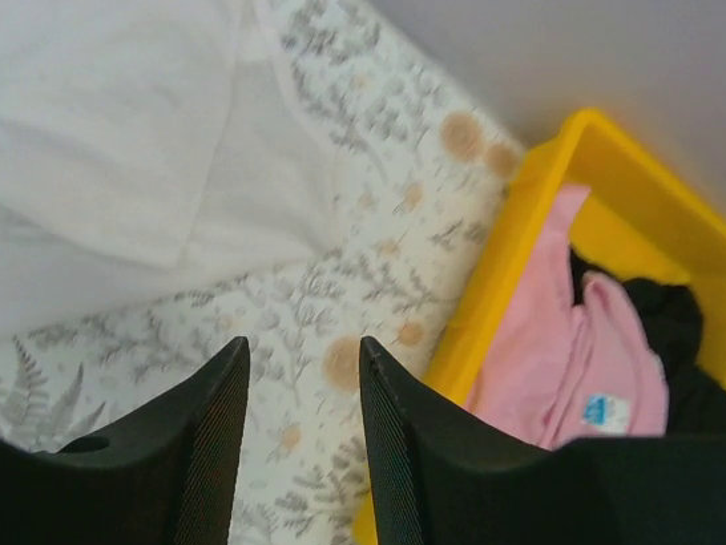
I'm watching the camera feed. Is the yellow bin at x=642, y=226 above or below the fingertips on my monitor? Above.
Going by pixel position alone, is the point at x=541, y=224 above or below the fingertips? Above.
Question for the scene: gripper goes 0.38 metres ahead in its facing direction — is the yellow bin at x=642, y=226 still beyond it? No.
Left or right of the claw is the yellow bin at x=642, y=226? right
